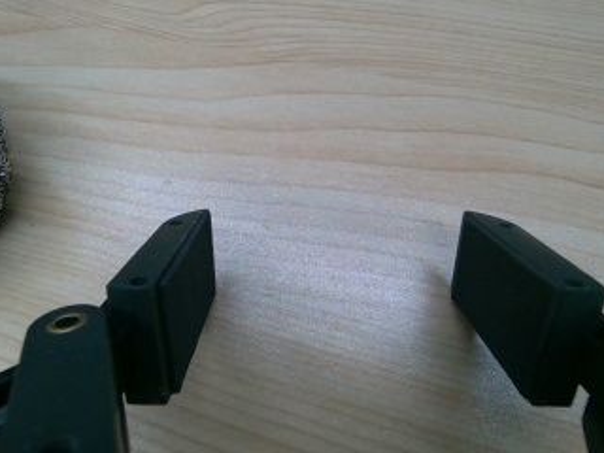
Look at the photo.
**Question:** Relative to the camera, is point (34, 301) farther off than point (176, 382)?
(A) No (B) Yes
**Answer:** (B) Yes

**Question:** Which one is more in the foreground, point (144, 68) or point (404, 276)?
(A) point (144, 68) (B) point (404, 276)
**Answer:** (B) point (404, 276)

**Question:** Estimate the true distance between point (304, 21) and point (176, 382).
(A) 242 mm (B) 412 mm (C) 142 mm (D) 84 mm
**Answer:** (C) 142 mm

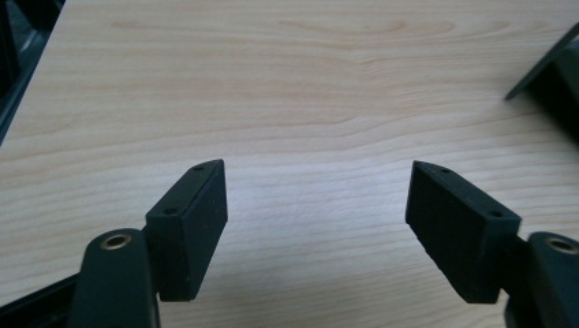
**Question:** Relative to the camera, is point (335, 157) farther off than point (221, 245)?
(A) No (B) Yes
**Answer:** (B) Yes

**Question:** Which one is more in the foreground, point (329, 248) or point (41, 94)?
(A) point (41, 94) (B) point (329, 248)
**Answer:** (B) point (329, 248)

**Question:** Estimate the true distance between point (348, 253) and point (221, 245).
(A) 61 mm (B) 120 mm
**Answer:** (A) 61 mm

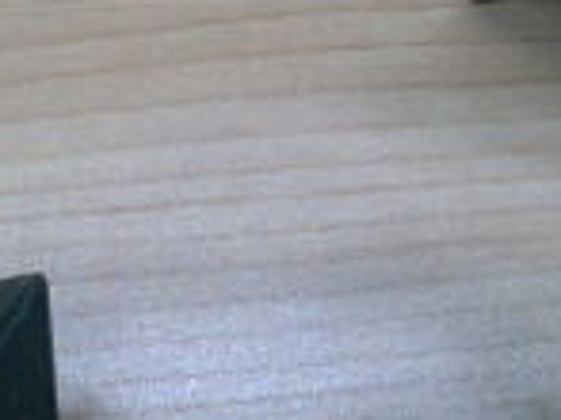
**Question:** Relative to the camera, is point (543, 85) farther off than point (421, 295)?
(A) No (B) Yes
**Answer:** (B) Yes

**Question:** Which one is more in the foreground, point (517, 257) or point (532, 59)?
(A) point (517, 257) (B) point (532, 59)
**Answer:** (A) point (517, 257)

**Question:** Estimate the true distance between point (143, 395) and point (517, 257).
(A) 110 mm (B) 59 mm (C) 205 mm
**Answer:** (B) 59 mm

